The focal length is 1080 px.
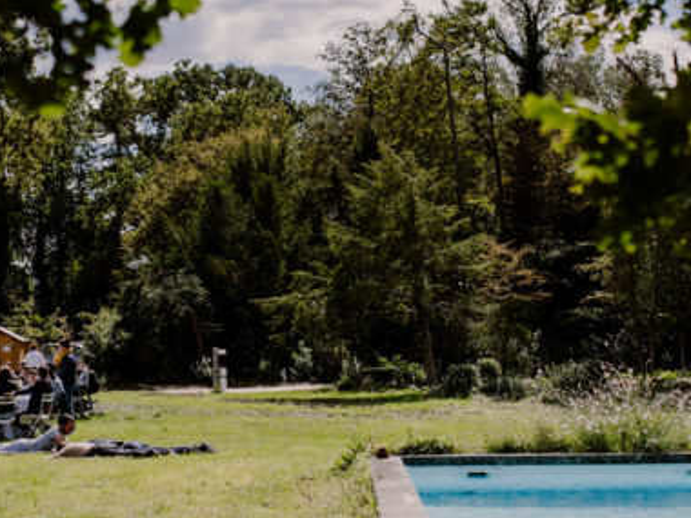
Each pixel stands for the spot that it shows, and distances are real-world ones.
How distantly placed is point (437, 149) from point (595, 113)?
41035mm

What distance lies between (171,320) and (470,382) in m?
14.4

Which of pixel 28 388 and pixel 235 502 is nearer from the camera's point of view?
pixel 235 502

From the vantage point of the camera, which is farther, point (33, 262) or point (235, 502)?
point (33, 262)

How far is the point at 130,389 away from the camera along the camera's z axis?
35837mm

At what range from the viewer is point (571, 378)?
2435cm

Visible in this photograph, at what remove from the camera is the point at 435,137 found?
140ft

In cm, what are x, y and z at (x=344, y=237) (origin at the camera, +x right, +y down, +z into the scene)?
(-8, -57, 2901)

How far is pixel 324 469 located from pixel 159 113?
158 feet

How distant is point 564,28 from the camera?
435 cm

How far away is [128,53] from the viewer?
8.60 ft

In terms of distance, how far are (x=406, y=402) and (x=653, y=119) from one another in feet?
75.3

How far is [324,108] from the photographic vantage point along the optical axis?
50232mm

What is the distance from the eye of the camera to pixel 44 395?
19.6 m

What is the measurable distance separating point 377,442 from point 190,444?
107 inches

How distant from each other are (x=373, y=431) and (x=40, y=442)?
5130mm

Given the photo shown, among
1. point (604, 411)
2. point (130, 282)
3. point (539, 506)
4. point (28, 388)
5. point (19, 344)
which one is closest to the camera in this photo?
point (539, 506)

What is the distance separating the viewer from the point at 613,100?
40704 millimetres

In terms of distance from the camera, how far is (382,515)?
27.3ft

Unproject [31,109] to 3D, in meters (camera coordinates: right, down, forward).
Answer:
(-0.75, -0.36, 2.53)

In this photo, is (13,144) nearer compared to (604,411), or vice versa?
(604,411)

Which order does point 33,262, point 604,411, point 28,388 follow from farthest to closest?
point 33,262 → point 28,388 → point 604,411

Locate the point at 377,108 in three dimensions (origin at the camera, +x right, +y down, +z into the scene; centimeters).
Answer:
(120, -606, 4380)
